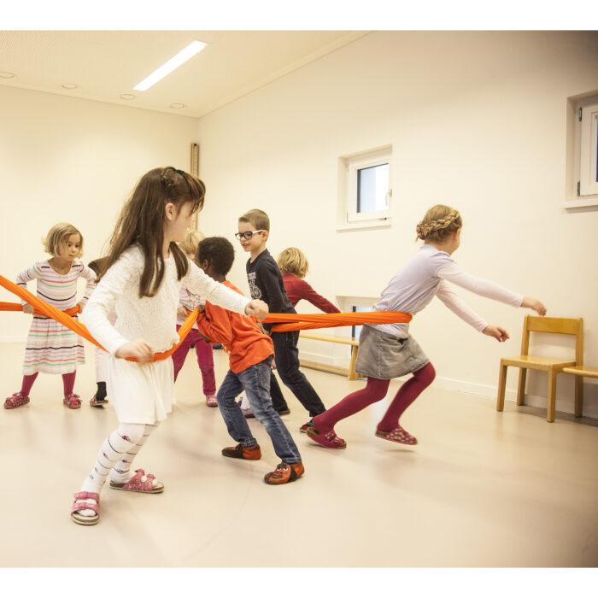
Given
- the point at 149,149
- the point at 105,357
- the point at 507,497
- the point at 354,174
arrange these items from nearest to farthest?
the point at 507,497 < the point at 105,357 < the point at 354,174 < the point at 149,149

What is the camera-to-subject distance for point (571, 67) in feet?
12.6

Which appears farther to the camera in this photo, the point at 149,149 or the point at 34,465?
the point at 149,149

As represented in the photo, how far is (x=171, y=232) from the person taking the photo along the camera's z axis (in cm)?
203

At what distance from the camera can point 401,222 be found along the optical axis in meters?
5.14

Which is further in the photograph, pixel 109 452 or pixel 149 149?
pixel 149 149

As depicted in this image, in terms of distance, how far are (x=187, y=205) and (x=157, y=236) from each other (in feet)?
0.59

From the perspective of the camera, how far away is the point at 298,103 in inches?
256

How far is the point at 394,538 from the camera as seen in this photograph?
1.87 m

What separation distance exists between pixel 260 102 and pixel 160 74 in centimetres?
140

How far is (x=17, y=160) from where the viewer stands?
24.6ft

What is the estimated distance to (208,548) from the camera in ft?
5.82

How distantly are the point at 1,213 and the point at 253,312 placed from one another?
6.81 m

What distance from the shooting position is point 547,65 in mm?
3977

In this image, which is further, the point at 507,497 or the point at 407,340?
the point at 407,340

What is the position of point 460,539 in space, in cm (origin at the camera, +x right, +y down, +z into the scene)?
(60, 89, 187)

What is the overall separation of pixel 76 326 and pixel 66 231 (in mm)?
1375

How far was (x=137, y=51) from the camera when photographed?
6203mm

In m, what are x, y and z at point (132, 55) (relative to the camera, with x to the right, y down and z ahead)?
(-2.07, -3.03, 6.33)

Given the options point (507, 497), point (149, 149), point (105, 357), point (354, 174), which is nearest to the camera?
point (507, 497)

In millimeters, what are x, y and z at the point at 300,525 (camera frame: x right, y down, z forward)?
(5, 873, 1959)

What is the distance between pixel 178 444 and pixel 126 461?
742mm

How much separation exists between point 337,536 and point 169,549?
23.7 inches
